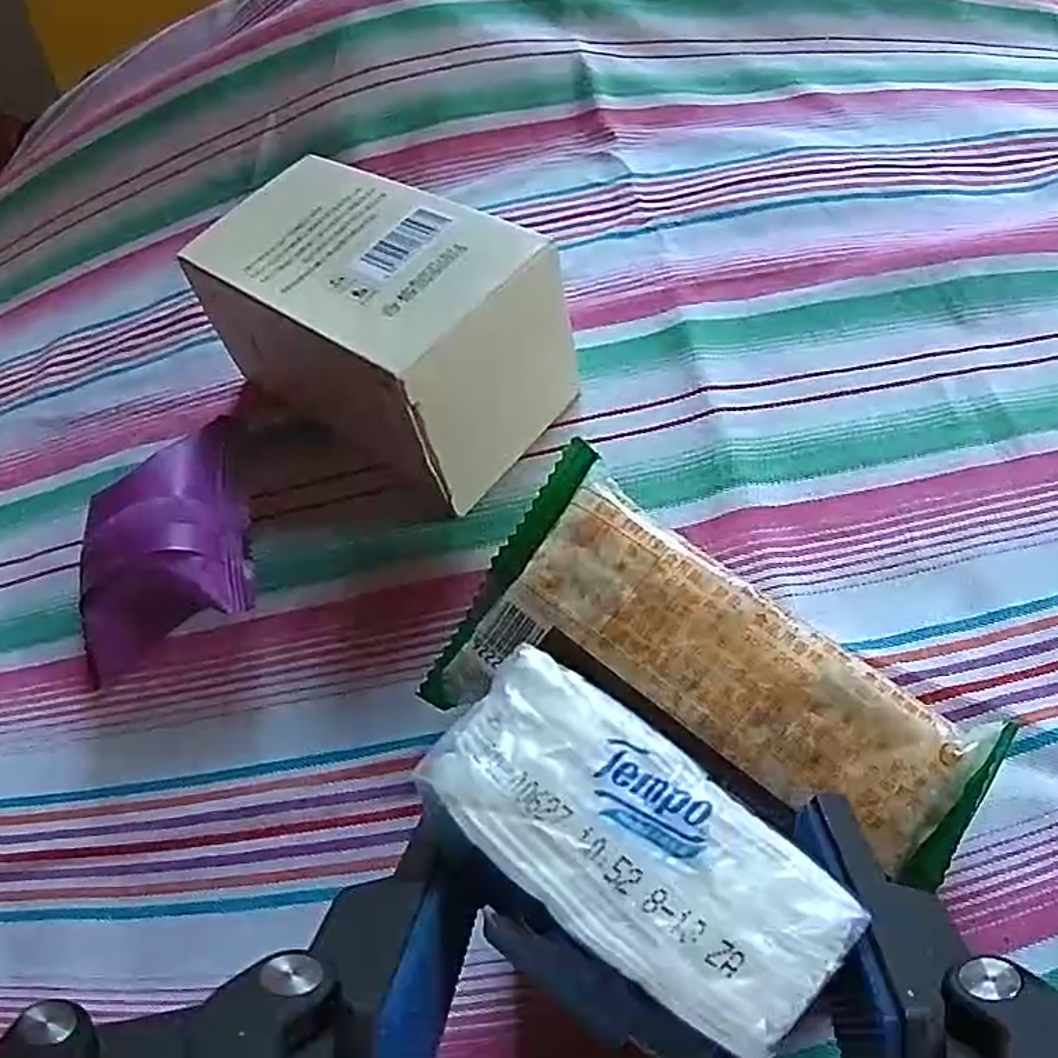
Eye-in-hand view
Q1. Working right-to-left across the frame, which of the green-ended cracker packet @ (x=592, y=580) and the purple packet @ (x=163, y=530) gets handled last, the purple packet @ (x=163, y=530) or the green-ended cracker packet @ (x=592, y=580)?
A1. the purple packet

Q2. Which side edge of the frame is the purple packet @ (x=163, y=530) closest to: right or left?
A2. left

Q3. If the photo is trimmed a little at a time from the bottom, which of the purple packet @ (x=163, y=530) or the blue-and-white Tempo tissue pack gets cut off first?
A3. the blue-and-white Tempo tissue pack

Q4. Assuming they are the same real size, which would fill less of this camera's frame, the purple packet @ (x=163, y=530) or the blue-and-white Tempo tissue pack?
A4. the purple packet

